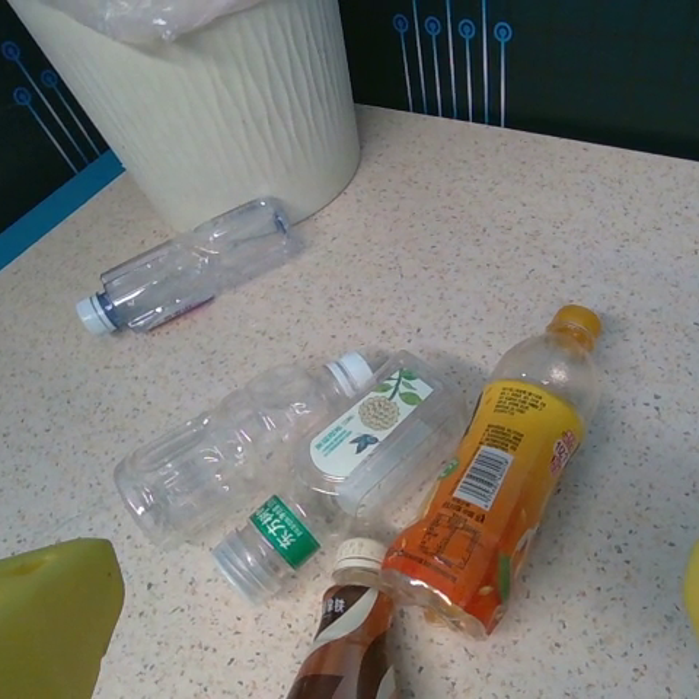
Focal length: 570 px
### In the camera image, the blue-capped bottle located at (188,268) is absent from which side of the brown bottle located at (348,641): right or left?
right

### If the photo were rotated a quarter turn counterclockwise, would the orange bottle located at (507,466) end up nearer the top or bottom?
top

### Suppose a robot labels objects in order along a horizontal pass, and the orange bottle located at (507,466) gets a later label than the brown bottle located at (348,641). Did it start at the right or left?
left

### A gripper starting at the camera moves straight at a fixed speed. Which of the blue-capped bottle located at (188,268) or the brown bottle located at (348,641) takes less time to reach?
the brown bottle

